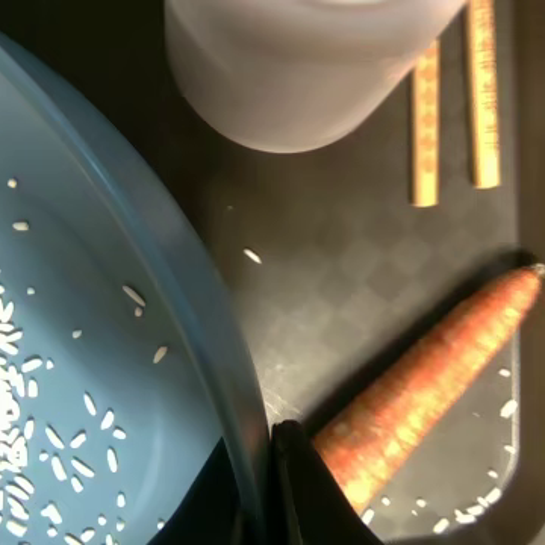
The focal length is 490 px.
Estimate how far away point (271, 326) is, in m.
0.172
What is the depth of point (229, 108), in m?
0.130
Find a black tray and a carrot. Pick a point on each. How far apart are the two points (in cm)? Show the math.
Black tray: at (373, 264), depth ≈ 17.1 cm
Carrot: at (367, 441), depth ≈ 15.7 cm
Gap in the image plane ≈ 5.7 cm
Depth gap = 17.1 - 15.7 = 1.4 cm
Total distance = √(gap in the image plane² + depth gap²) = √(5.7² + 1.4²) = 5.9 cm
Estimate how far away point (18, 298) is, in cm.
13.3
